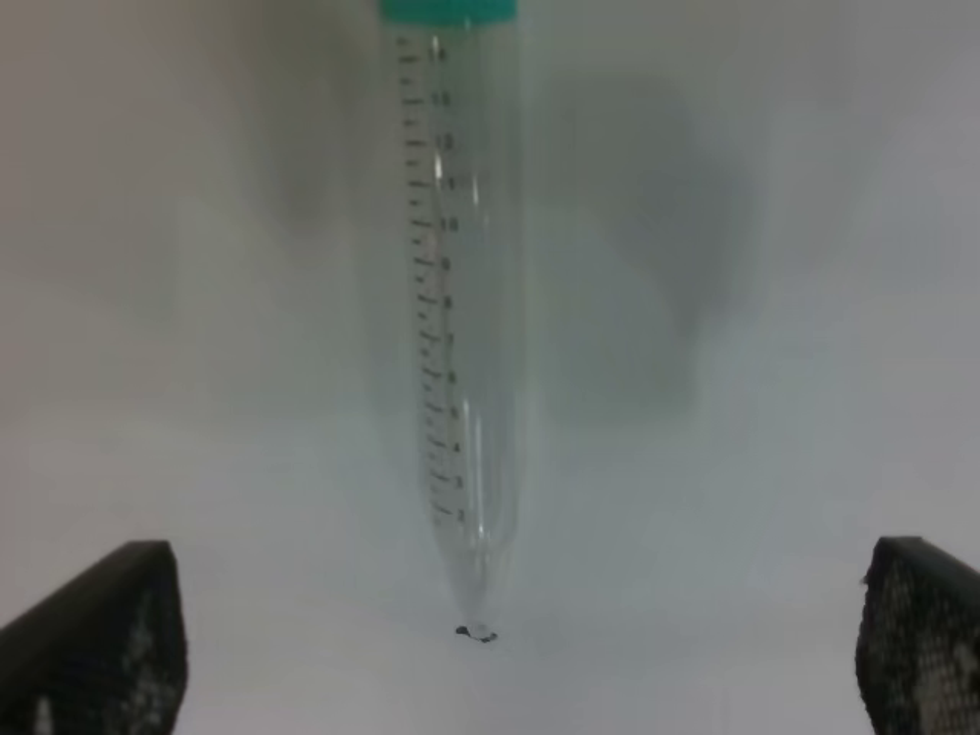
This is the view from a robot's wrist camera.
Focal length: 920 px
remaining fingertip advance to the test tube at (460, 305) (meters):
0.06
